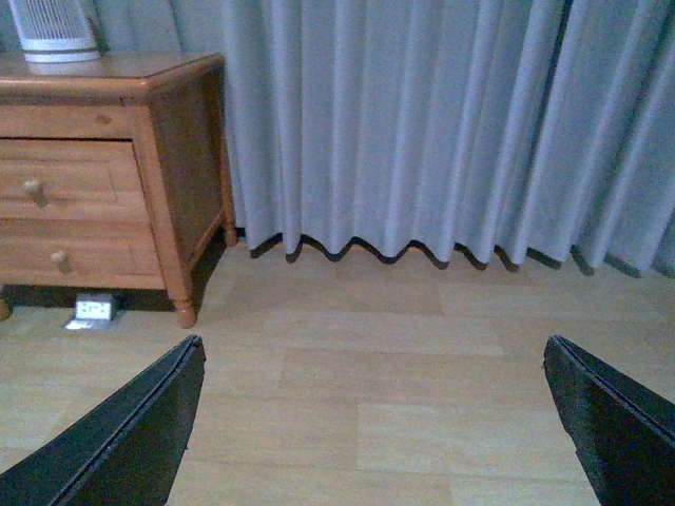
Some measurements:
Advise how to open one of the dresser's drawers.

Grip the round knob and pull straight out.

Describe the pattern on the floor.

The floor has pale, wood-look rectangular planks in slightly different beige tones.

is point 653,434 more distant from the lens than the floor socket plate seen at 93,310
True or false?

false

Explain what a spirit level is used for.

A spirit level shows whether a surface is perfectly horizontal or vertical.

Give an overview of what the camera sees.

A wooden dresser with round knobs stands at the left on a pale wood-look floor, with a white ribbed object on top and a small silvery item on the floor beneath it. Long grey-blue curtains hang across the back. Two dark, textured gripper fingers reach in from the lower corners.

